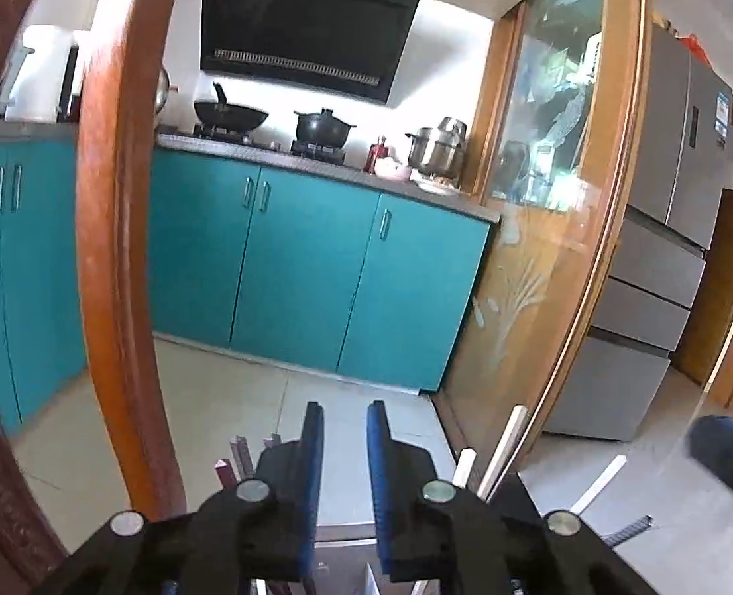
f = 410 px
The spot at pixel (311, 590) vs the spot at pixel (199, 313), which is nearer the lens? The spot at pixel (311, 590).
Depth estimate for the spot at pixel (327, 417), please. Approx. 1.33 m.
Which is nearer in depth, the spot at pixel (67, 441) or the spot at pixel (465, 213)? The spot at pixel (67, 441).
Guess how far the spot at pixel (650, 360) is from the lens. Approx. 1.46 m.
